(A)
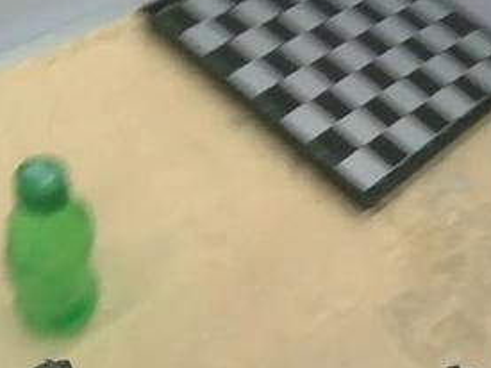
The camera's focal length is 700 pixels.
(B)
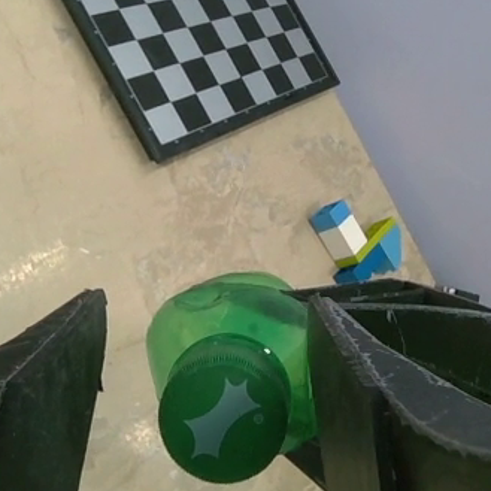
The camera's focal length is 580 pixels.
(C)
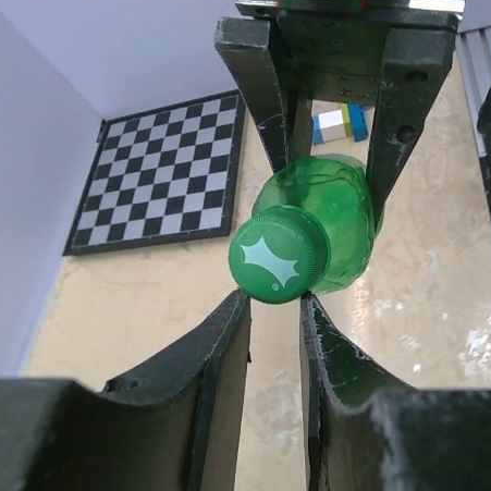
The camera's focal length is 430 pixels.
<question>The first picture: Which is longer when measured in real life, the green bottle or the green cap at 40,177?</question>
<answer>the green bottle</answer>
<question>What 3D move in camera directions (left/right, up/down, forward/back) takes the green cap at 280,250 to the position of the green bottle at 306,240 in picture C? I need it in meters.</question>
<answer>0.008 metres to the right, then 0.003 metres up, then 0.001 metres back</answer>
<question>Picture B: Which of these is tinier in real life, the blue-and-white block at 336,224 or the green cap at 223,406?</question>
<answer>the green cap</answer>
